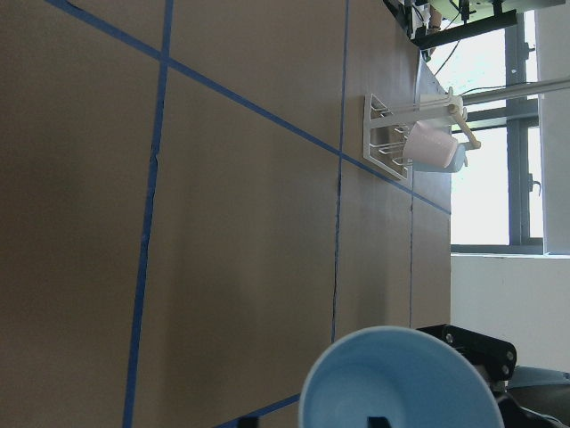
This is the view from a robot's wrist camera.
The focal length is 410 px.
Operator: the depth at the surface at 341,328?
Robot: Maybe 73.5 centimetres.
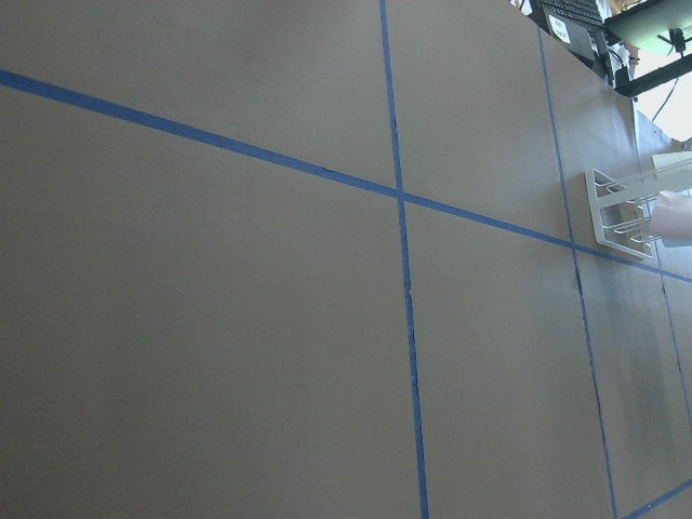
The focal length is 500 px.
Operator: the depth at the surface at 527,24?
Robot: Maybe 84.0 centimetres.
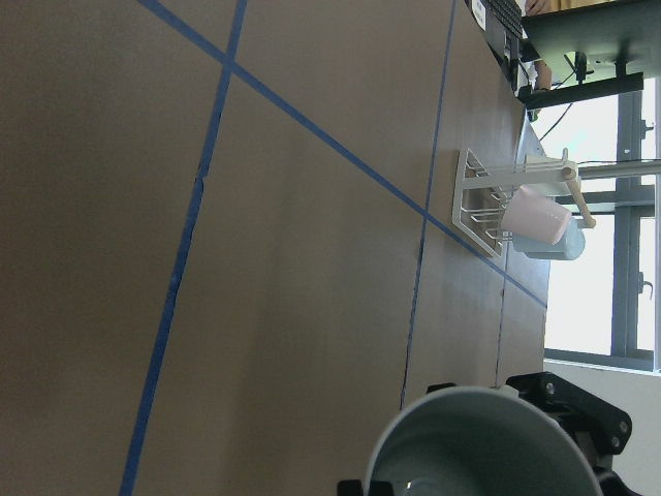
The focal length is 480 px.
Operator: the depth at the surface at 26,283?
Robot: Maybe 27.8 centimetres.
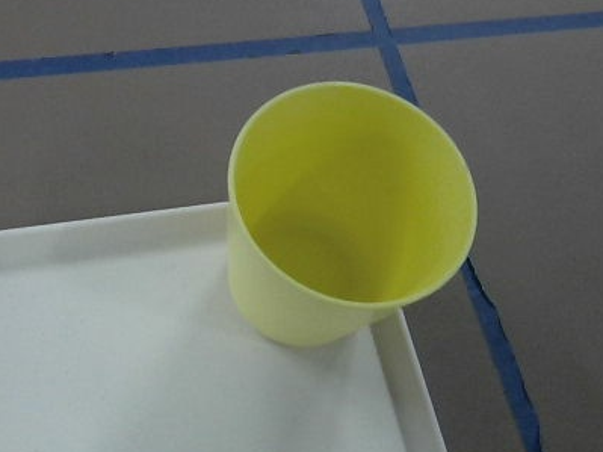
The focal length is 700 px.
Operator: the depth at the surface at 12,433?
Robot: Maybe 23.9 centimetres.
